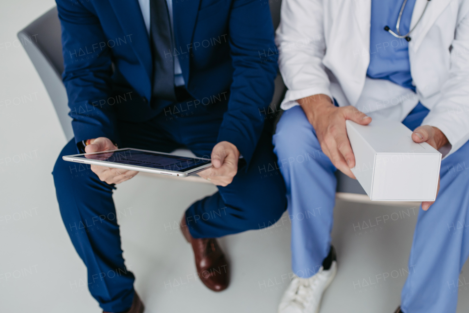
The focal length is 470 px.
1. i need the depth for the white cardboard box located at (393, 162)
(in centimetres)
About 94.8 cm
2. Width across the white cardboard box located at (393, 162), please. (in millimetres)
About 161 mm
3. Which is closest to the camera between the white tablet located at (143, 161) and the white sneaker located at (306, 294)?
The white tablet
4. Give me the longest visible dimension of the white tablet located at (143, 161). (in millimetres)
About 333 mm
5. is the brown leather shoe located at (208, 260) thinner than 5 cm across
No
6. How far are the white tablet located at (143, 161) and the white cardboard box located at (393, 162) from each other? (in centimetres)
About 55.0 cm
